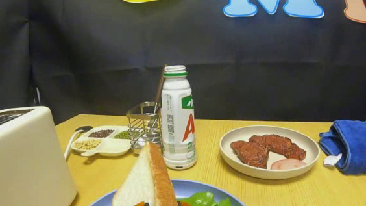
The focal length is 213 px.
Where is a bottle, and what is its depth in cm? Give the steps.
Pixel: (177, 119)
Opposite edges: (160, 118), (193, 116)
Span in the image = sqrt((193 - 160)**2 + (118 - 116)**2) = 33 px
True span ~ 5.7 cm
Depth = focal length * true span / span in the image = 213 * 5.7 / 33 = 36.8 cm
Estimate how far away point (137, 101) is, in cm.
77.6
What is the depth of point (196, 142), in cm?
51.9
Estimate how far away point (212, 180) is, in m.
0.341
